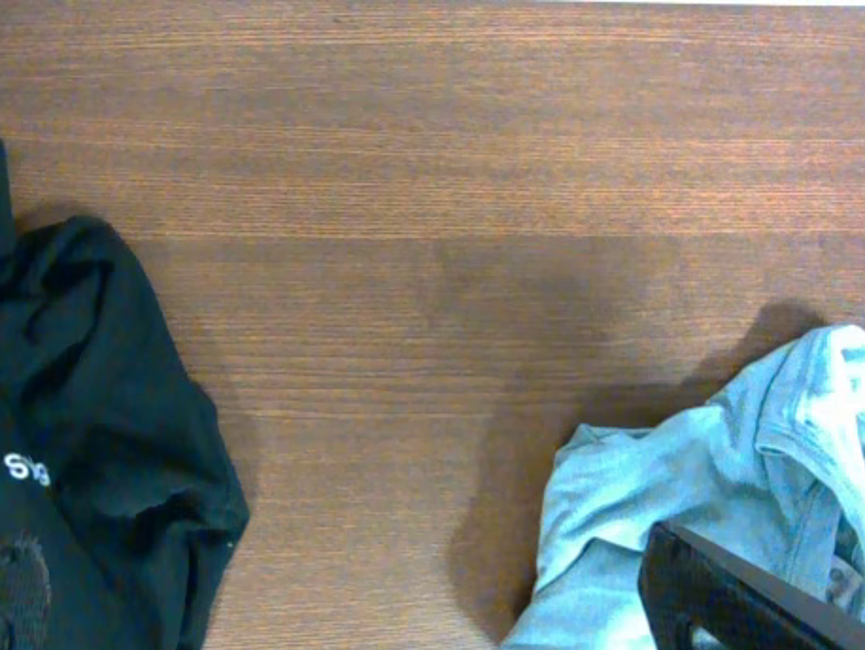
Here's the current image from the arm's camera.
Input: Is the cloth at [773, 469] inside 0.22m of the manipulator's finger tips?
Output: nope
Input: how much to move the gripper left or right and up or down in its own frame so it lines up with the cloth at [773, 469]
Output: 0.225m right / 0.131m down
